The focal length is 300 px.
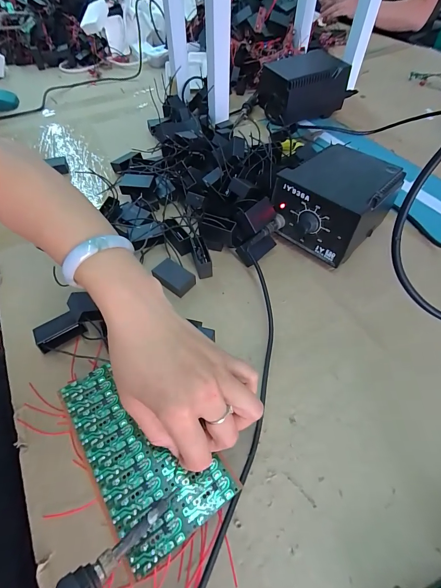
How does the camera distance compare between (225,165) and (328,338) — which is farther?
(225,165)

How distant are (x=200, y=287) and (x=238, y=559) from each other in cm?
25.2

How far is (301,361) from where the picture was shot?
0.31m

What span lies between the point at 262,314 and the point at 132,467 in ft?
0.64

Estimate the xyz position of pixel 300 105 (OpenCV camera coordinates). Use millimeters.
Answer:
(161, -378, 588)

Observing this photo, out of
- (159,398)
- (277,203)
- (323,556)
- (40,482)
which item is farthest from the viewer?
(277,203)

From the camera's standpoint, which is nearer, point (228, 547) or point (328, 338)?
point (228, 547)

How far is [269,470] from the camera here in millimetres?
262

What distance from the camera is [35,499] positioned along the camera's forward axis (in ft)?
0.81

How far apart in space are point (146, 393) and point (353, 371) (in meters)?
0.21

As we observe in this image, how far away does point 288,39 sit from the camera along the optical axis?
704mm

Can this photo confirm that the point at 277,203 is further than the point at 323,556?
Yes

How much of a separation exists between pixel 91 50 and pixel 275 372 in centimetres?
99.8

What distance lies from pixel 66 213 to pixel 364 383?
311 millimetres

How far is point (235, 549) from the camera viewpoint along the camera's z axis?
0.763 ft

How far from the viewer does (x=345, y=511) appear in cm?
24.6

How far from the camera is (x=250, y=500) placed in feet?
0.82

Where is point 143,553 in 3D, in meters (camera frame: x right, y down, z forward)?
(-0.054, 0.183, 0.220)

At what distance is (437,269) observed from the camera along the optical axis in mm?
400

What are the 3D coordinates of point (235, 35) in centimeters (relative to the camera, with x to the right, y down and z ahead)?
(3.5, -61.4, 68.5)

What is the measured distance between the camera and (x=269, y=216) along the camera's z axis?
1.270ft

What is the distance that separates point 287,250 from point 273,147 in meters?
0.17

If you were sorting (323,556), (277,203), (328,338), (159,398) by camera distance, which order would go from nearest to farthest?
(159,398)
(323,556)
(328,338)
(277,203)
